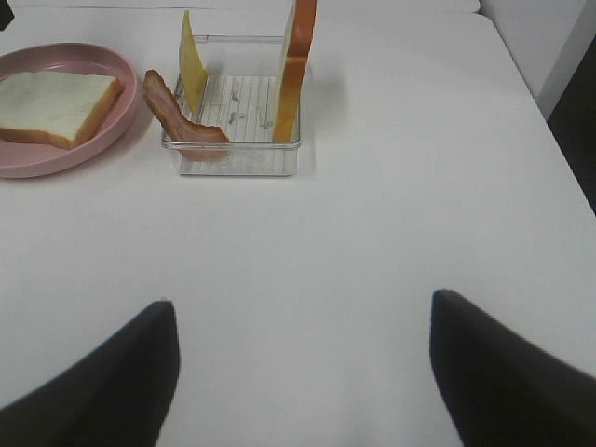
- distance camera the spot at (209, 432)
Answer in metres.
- Roughly 0.317 m.
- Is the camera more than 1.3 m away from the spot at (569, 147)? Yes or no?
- No.
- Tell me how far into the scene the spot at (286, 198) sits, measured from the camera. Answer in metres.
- Roughly 0.453 m.
